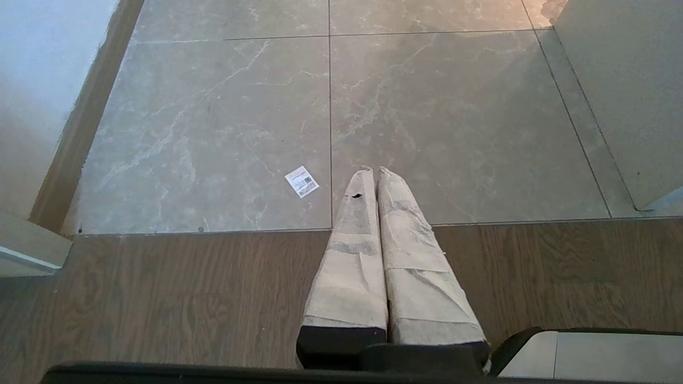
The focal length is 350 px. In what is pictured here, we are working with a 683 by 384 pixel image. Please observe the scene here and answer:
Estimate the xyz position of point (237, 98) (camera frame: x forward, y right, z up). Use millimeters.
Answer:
(920, -275, 269)

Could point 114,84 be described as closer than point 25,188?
No

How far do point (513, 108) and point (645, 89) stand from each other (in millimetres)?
258

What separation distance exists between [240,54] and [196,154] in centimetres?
35.5

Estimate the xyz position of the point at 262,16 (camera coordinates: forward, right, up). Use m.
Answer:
(1.072, -0.242, 0.569)

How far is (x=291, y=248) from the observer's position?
2.392ft

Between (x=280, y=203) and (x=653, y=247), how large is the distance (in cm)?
80.0

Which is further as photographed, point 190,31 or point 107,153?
point 190,31

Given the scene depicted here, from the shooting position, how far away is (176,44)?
3.343ft

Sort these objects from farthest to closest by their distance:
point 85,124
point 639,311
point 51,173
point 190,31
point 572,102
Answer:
point 190,31
point 572,102
point 85,124
point 51,173
point 639,311

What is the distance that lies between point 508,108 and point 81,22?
1095 millimetres

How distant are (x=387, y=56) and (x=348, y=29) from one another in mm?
161

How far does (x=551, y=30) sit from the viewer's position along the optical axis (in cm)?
102.3

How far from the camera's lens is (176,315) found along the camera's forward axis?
67.1 centimetres

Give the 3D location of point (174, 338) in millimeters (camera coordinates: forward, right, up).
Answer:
(652, -312, -263)

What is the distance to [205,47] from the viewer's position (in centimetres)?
101.1

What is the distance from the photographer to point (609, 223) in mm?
747

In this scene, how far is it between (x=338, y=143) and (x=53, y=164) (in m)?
0.63

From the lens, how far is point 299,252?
0.72 metres

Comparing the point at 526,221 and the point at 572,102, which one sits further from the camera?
the point at 572,102

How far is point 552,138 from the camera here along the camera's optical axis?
0.85 metres

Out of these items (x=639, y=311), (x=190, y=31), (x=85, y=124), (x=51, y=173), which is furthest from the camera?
(x=190, y=31)

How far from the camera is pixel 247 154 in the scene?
83.7 cm
